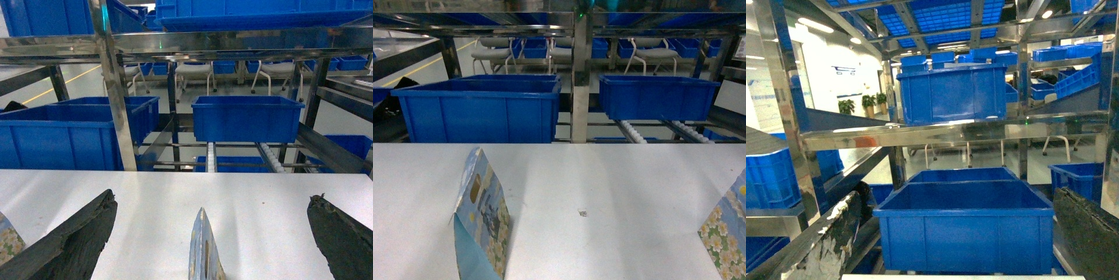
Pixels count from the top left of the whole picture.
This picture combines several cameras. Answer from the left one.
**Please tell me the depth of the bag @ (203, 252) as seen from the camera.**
274 mm

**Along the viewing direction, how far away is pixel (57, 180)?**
633 mm

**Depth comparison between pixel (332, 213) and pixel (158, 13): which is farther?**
pixel (158, 13)

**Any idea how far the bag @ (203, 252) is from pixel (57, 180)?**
524 mm

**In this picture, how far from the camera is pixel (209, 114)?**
1011 mm

